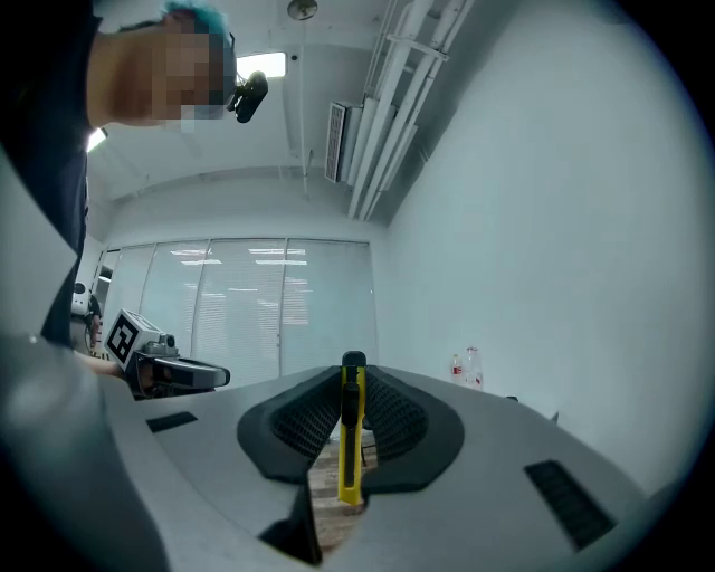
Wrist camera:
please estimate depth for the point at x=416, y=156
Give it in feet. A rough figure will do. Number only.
5
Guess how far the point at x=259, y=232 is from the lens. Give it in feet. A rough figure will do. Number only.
7
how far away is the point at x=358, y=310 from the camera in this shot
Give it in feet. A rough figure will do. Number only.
7
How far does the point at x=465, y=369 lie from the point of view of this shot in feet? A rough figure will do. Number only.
3
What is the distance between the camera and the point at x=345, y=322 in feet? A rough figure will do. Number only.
6
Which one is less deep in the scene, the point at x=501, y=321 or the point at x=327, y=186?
point at x=501, y=321
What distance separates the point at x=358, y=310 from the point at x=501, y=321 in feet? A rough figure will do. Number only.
5
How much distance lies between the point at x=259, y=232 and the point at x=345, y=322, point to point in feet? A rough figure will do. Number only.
5
